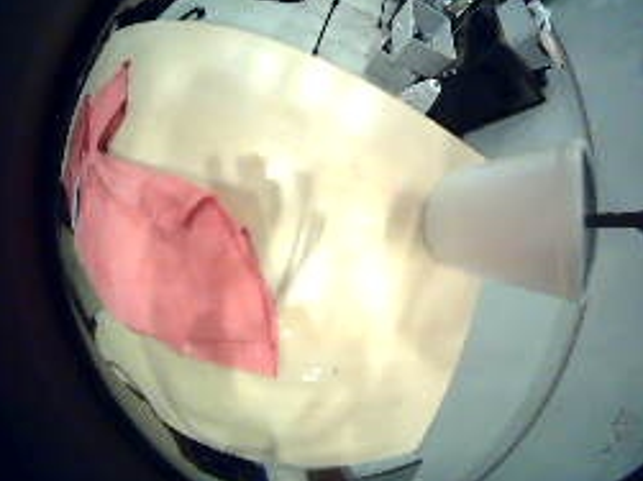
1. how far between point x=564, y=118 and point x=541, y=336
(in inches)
36.3 inches
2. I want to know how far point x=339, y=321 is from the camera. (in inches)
10.1 inches
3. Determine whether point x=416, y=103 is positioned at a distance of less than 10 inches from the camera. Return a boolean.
false
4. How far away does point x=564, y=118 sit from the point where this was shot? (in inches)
9.0 inches
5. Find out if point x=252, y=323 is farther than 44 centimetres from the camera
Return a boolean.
false
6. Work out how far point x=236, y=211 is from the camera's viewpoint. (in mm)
226 millimetres
